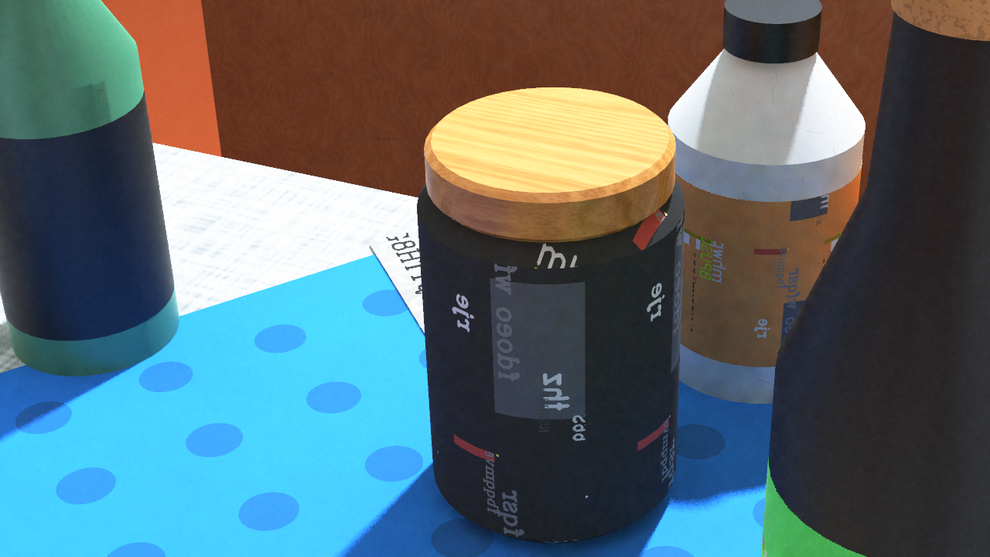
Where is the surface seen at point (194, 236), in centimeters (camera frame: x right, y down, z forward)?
(-12.2, -1.7, 65.1)

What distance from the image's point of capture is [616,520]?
1.560 feet

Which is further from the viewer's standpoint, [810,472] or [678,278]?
[678,278]

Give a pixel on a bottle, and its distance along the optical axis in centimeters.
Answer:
(759, 192), 49.9 centimeters

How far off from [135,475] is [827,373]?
0.29 m

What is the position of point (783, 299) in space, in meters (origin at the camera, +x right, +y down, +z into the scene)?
(0.093, 0.007, 0.519)

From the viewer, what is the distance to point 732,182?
1.641ft

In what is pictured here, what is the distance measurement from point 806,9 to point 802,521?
0.751 ft

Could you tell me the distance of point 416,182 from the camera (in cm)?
86.4

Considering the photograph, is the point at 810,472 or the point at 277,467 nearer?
the point at 810,472

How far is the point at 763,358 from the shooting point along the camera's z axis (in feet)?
1.74

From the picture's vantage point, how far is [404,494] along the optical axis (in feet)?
1.65

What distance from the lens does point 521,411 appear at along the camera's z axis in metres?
0.45

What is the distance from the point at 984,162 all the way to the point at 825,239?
243 millimetres

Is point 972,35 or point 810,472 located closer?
point 972,35

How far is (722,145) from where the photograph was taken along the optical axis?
0.50 m

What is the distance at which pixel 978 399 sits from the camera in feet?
0.93

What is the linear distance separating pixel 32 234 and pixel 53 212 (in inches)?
0.49
